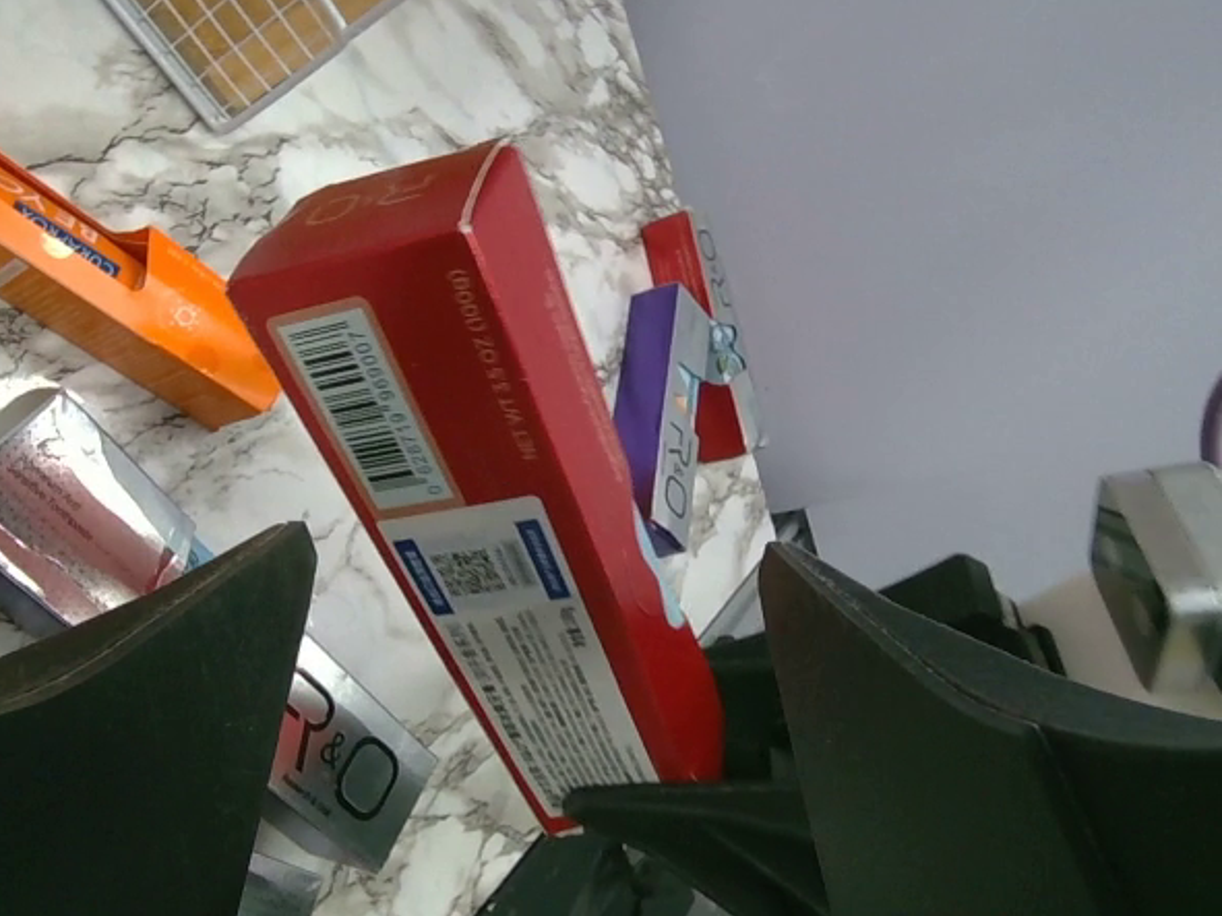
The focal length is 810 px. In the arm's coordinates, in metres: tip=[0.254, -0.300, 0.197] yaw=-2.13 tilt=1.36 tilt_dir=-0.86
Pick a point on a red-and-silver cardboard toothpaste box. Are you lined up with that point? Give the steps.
Red-and-silver cardboard toothpaste box: pixel (406, 309)
Going straight down, the gripper lands at: (75, 636)
Error right in the picture ≈ -0.034 m (measured in the arm's xy plane; from this camera angle, the point appears right of the landing spot)
Error up in the picture ≈ 0.037 m
Picture right, in the arm's axes = (cos(yaw), sin(yaw)) = (cos(-2.13), sin(-2.13)) = (-0.531, -0.848)
Picture up, in the arm's axes = (-sin(yaw), cos(yaw)) = (0.848, -0.531)
Move = error right × picture right + error up × picture up = -0.034 × (-0.531, -0.848) + 0.037 × (0.848, -0.531) = (0.049, 0.009) m
Target = tip + move = (0.254, -0.300) + (0.049, 0.009) = (0.303, -0.291) m
Length of the move = √(0.049² + 0.009²) = 0.050 m
Lined up (within 0.02 m)? 0.050 ≥ 0.02, so no
